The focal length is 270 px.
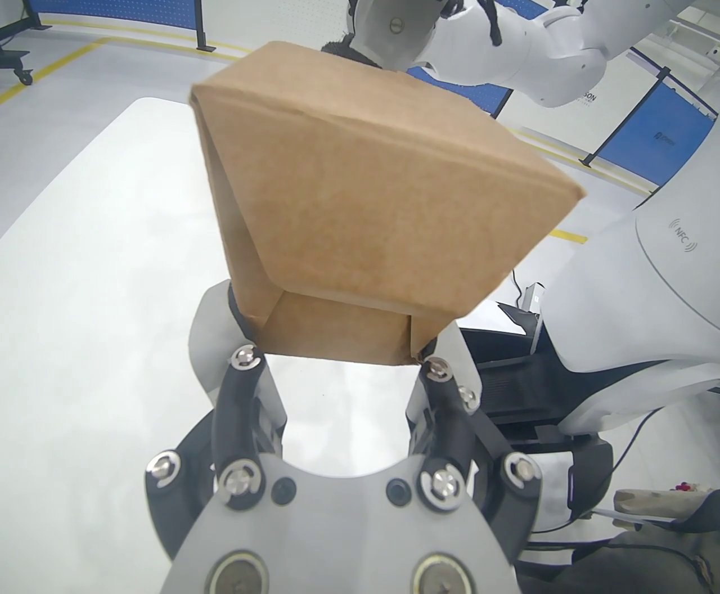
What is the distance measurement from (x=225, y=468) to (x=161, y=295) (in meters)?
0.309

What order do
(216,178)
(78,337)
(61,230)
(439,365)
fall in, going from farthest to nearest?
(61,230) > (78,337) > (439,365) > (216,178)

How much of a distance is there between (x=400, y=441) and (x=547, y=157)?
12.270 ft

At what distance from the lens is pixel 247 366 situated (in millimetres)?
81

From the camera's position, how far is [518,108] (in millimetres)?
2712

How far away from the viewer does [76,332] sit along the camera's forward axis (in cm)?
25.7

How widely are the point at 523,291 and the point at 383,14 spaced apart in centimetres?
165.6

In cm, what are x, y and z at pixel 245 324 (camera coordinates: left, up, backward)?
(3.5, -0.8, -9.4)

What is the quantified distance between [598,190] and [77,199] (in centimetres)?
407.0

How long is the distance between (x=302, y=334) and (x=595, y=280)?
0.439 metres

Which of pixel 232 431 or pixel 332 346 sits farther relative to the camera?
pixel 332 346

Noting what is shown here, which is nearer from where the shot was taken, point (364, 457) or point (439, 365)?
point (439, 365)

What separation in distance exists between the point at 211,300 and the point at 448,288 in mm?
81

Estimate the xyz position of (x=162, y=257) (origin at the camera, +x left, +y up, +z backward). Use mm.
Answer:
(228, 56, -331)

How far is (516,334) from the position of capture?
74.6 cm

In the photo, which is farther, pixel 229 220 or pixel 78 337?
pixel 78 337

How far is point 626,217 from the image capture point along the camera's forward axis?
0.328 m

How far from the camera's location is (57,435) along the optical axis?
0.206 metres

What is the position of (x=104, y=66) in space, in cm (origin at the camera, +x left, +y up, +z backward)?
(173.1, 170.2, -172.6)

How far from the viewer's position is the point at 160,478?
0.221ft

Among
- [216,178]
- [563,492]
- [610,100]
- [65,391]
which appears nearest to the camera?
[216,178]

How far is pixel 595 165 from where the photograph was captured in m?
3.131

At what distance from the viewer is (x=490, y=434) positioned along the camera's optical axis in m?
0.079
